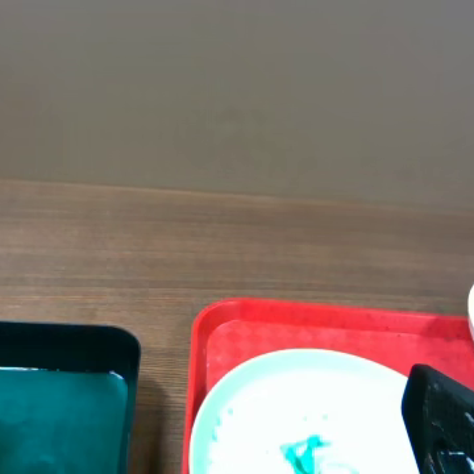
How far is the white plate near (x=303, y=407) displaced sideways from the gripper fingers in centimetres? right by 7.8 cm
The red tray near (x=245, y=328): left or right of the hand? right
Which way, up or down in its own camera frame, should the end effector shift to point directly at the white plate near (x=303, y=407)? down
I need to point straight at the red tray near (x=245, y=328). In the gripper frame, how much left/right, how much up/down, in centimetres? right by 4.6 cm, down by 15.9 cm
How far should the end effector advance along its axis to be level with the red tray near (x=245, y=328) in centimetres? 22.6 cm
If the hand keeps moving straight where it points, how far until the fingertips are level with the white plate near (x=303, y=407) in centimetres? 14.5 cm
